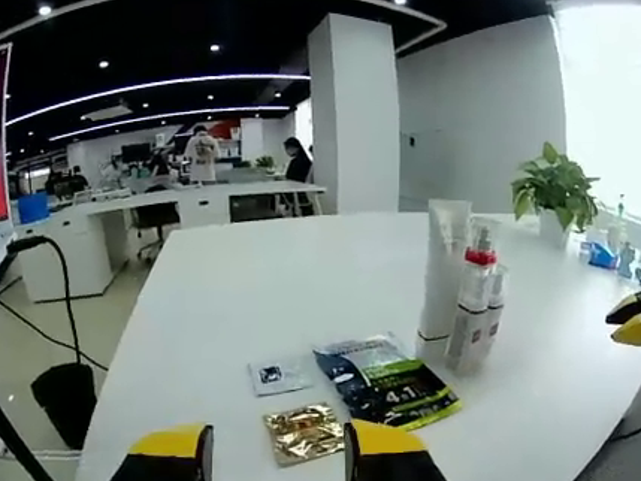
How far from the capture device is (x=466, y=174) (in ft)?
9.37

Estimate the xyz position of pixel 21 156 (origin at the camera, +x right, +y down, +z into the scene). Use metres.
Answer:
(-5.087, -1.763, 3.533)

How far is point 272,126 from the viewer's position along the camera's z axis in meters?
5.20

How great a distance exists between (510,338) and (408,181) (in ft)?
11.34

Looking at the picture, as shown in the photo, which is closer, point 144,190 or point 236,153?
point 144,190

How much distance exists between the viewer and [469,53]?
252.1 centimetres

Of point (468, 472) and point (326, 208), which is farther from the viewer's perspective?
point (326, 208)

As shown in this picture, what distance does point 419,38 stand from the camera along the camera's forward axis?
2.95 meters

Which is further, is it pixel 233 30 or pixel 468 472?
pixel 233 30

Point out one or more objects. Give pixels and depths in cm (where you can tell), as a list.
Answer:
- tall white tube (446,269): 31.7 cm
- dark green-and-blue packet (386,380): 30.4 cm
- white table (274,277): 60.8 cm
- potted plant (555,187)

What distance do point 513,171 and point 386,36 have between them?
1727 millimetres

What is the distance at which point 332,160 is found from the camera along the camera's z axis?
113.45 inches

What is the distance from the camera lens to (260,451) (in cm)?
21.6

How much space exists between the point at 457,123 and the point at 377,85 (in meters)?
0.90

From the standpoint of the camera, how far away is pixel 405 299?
51.6 centimetres

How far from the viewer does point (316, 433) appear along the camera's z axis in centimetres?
23.8

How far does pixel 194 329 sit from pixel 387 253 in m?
0.51

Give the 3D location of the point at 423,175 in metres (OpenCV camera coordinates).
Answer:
(1.179, -0.751, 3.416)
